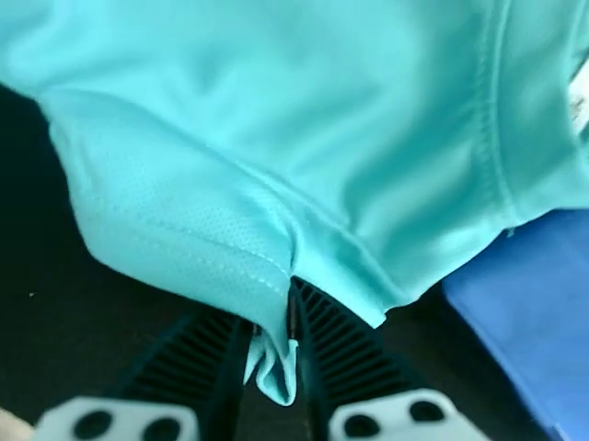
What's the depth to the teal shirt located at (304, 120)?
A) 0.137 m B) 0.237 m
A) 0.137 m
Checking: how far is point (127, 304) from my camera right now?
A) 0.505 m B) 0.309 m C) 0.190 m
C) 0.190 m
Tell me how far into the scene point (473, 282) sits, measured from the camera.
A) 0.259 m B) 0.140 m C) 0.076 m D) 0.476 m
B) 0.140 m
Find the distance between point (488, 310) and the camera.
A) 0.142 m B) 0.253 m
A) 0.142 m
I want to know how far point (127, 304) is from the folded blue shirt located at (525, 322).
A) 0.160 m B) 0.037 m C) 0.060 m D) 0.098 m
A) 0.160 m
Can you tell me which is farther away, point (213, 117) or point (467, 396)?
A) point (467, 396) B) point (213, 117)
A) point (467, 396)
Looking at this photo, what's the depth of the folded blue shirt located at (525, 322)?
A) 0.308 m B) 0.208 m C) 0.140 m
C) 0.140 m
